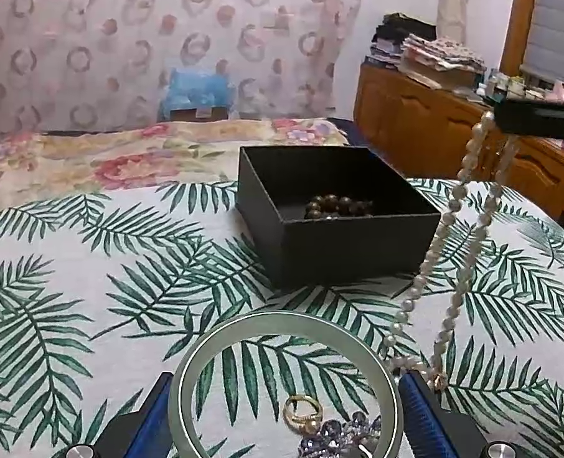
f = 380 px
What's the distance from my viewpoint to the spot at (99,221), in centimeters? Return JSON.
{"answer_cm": 31.8}
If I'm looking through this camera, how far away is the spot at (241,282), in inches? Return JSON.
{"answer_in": 10.6}
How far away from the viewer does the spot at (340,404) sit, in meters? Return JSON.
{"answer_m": 0.193}
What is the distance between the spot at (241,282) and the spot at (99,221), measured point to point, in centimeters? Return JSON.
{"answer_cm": 15.2}
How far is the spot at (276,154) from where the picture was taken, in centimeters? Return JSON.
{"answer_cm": 34.4}
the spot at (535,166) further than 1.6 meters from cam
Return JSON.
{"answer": false}
